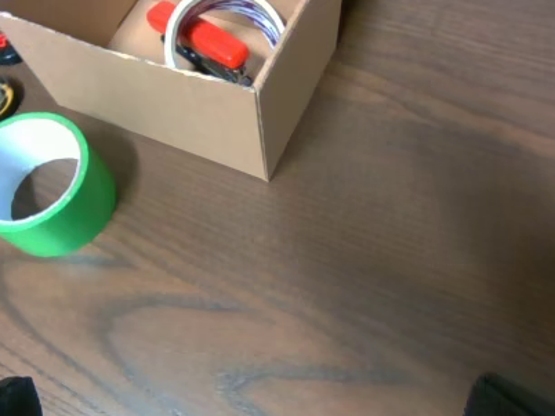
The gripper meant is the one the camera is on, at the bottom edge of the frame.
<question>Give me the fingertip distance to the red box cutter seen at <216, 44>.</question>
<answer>About 289 mm</answer>
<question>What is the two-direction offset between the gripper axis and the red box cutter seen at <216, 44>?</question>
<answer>26 mm left, then 69 mm up</answer>
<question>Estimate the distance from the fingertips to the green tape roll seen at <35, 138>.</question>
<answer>About 297 mm</answer>
